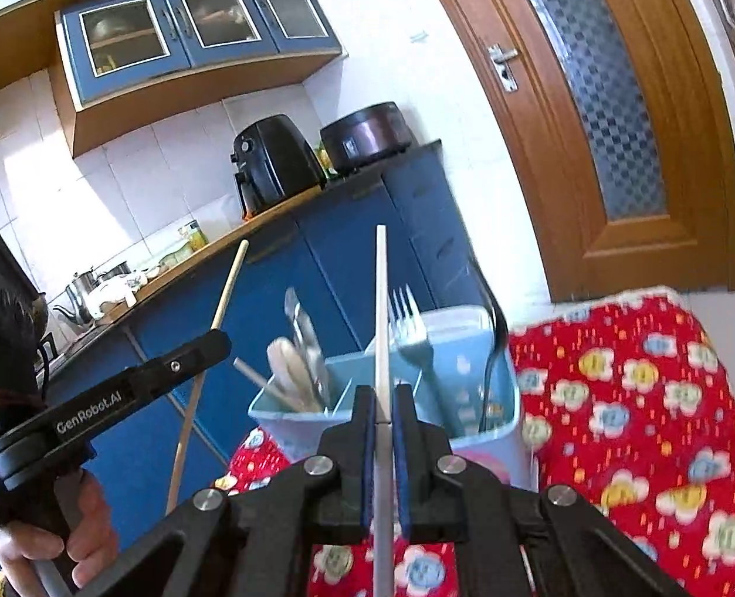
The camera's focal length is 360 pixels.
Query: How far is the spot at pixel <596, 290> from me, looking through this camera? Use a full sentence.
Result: In this image, the depth of the spot at pixel <596, 290> is roughly 1221 millimeters.
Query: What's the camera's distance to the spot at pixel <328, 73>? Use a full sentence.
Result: In camera coordinates, the spot at pixel <328, 73> has a depth of 1403 millimeters.
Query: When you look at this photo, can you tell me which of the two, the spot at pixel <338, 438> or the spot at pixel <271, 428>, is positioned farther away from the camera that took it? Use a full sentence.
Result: Of the pair the spot at pixel <338, 438> and the spot at pixel <271, 428>, the one farther out is the spot at pixel <271, 428>.
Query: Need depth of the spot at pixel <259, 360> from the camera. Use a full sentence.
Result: In this image, the depth of the spot at pixel <259, 360> is roughly 755 millimeters.
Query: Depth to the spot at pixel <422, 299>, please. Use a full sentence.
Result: The distance between the lens and the spot at pixel <422, 299> is 1203 millimeters.
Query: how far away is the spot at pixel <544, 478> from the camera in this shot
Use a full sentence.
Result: The image puts the spot at pixel <544, 478> at a depth of 240 millimeters.
